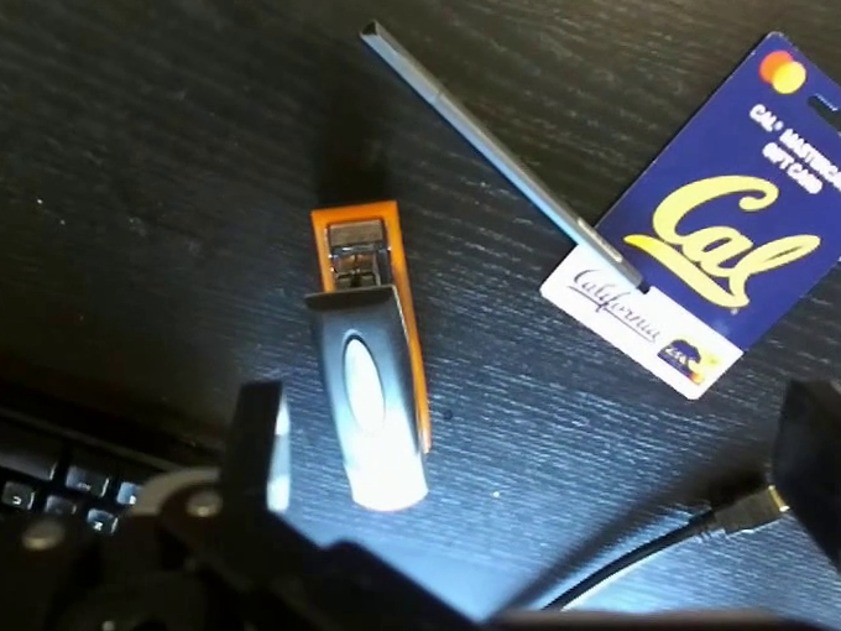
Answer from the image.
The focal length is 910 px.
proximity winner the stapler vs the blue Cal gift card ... the stapler
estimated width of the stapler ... 4 cm
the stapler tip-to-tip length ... 12 cm
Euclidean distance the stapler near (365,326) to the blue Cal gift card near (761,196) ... 18 cm
